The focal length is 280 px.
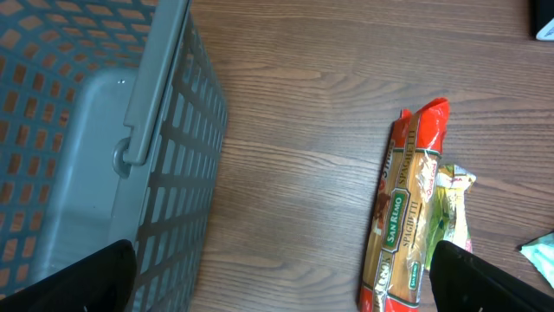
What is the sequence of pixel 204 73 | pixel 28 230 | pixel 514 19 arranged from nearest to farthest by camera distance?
1. pixel 204 73
2. pixel 28 230
3. pixel 514 19

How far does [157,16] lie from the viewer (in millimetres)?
174

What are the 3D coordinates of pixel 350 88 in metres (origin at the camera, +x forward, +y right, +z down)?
(0.421, 0.107, -0.102)

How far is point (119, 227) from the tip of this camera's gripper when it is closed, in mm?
113

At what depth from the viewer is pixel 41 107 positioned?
14.74 inches

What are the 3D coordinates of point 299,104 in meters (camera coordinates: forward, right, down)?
(0.425, 0.030, -0.079)

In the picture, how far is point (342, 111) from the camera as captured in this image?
0.42 meters

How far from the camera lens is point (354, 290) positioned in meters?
0.38

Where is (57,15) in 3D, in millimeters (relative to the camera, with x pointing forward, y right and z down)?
(308, -245, -157)

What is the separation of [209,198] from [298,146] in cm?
14.7

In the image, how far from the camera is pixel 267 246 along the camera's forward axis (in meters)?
0.40

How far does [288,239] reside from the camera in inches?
15.78

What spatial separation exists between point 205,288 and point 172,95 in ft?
1.02

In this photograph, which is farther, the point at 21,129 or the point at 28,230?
the point at 28,230

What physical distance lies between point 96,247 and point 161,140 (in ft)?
1.09

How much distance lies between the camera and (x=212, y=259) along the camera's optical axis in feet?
1.33

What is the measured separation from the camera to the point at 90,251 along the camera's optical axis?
41.3cm

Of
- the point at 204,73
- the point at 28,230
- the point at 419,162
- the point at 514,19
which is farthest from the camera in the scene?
the point at 514,19

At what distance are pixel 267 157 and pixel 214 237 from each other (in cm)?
14.1

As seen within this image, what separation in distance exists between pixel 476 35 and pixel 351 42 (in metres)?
0.18

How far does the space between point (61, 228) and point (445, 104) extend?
1.834 feet

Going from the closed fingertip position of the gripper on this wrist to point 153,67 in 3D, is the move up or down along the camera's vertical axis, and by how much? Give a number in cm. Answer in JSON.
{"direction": "up", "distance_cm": 8.7}

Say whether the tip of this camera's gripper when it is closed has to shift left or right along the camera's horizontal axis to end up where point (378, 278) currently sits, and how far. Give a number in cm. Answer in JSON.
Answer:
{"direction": "right", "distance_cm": 12.4}

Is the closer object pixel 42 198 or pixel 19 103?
pixel 19 103

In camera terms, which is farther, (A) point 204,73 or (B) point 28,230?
(B) point 28,230

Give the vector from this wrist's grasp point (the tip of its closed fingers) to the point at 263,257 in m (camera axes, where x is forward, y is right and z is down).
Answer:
(0.305, -0.021, 0.110)

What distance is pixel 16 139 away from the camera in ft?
1.13
